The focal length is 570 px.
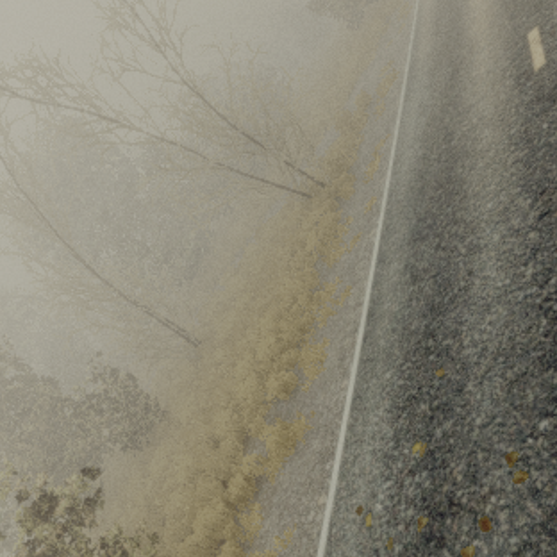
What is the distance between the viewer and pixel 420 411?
6659 millimetres

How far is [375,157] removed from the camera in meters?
14.7

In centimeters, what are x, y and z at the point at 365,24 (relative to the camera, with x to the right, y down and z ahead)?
(380, -1195, 2824)

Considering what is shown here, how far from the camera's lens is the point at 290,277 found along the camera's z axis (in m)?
15.4

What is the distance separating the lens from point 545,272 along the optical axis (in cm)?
623

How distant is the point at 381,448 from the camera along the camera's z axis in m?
6.92

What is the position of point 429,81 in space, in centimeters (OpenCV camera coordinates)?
(333, -455, 1412)

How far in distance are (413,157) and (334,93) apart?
16126mm

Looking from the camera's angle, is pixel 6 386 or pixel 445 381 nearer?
pixel 445 381

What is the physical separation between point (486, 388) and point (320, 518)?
2.92 metres

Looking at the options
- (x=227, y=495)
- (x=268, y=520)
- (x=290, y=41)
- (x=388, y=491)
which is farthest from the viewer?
(x=290, y=41)

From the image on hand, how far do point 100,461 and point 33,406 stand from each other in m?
3.41

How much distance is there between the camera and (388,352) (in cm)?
815

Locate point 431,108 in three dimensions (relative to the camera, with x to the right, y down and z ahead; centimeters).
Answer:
(306, -356, 1279)

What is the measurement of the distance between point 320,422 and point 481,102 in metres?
5.98

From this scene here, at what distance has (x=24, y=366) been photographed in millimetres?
19412

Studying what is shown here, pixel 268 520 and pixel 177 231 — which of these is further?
pixel 177 231

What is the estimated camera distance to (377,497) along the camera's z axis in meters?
6.42

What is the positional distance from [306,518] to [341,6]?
2587 centimetres

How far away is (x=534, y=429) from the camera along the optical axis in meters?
5.12

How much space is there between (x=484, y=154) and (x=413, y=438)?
4.65m

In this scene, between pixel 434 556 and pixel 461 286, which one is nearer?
pixel 434 556

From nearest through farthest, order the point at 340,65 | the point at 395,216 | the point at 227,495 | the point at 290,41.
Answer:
the point at 227,495 < the point at 395,216 < the point at 340,65 < the point at 290,41
